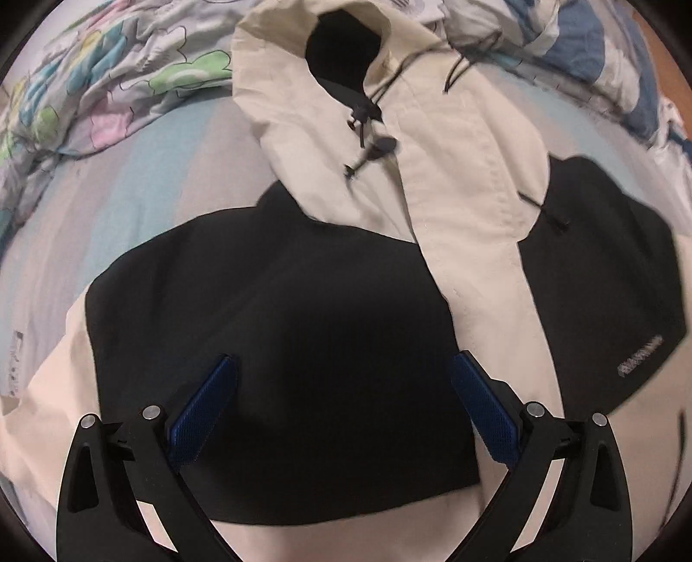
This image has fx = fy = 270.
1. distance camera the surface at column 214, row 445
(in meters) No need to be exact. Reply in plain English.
The surface at column 214, row 445 has a depth from the camera of 0.10 meters.
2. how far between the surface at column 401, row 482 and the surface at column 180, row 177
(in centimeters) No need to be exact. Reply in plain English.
Measured point to point, the surface at column 401, row 482 and the surface at column 180, row 177 are 29 centimeters apart.
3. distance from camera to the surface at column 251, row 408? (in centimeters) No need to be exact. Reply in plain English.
The surface at column 251, row 408 appears at a camera distance of 10 centimeters.
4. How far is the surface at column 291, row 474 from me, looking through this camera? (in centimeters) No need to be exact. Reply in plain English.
Looking through the camera, the surface at column 291, row 474 is about 9 centimeters away.
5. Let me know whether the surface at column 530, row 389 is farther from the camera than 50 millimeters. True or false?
true
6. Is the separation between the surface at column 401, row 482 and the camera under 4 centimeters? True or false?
false
